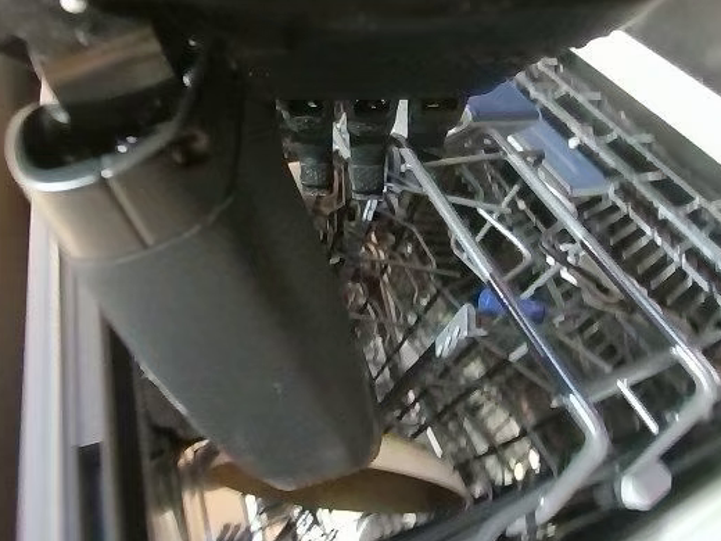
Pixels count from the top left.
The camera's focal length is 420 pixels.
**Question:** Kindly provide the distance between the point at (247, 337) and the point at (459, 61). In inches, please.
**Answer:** 2.0 inches

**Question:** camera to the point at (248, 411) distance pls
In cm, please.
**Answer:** 7.4 centimetres

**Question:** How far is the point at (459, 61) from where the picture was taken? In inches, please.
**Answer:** 2.5 inches

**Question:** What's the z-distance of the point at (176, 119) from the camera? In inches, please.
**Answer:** 1.8 inches

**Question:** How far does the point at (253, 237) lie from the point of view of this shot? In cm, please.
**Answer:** 5.3 centimetres

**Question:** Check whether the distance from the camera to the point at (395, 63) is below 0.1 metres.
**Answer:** yep

